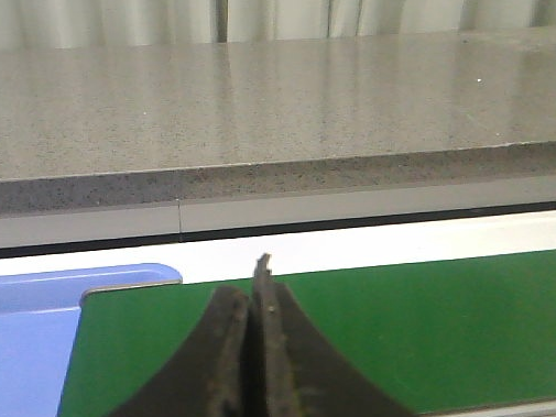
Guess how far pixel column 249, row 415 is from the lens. 9.7 centimeters
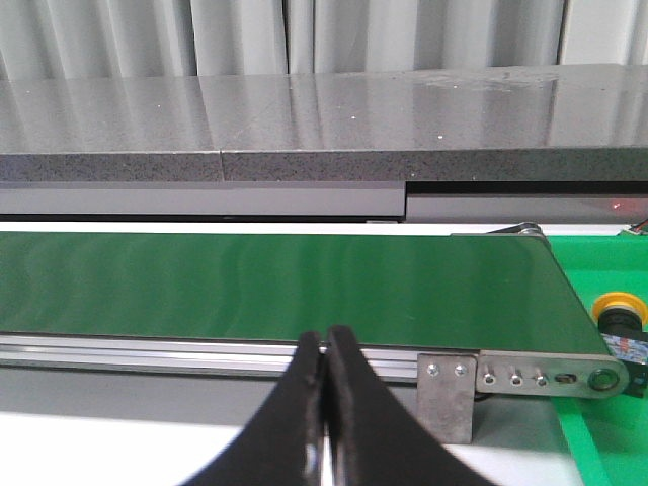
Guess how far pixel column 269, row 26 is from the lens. 113.6 centimeters
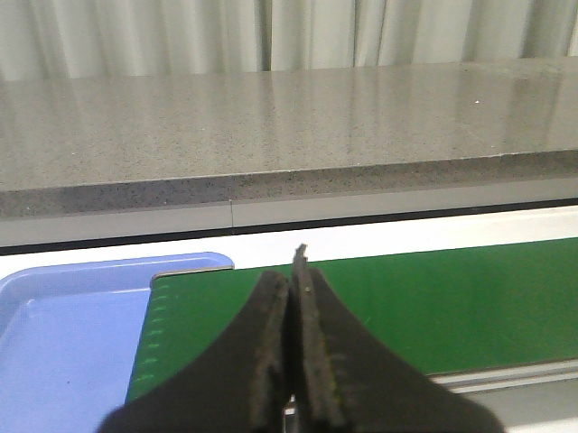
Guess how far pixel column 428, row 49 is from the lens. 121.8 centimeters
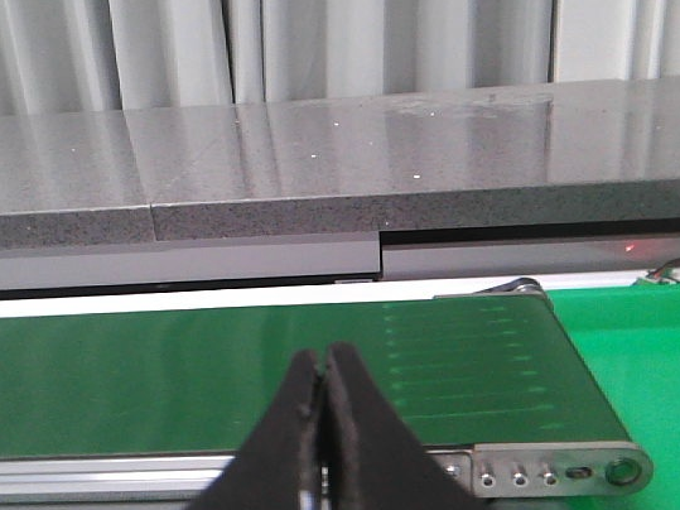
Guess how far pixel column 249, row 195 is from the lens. 61.5 centimeters
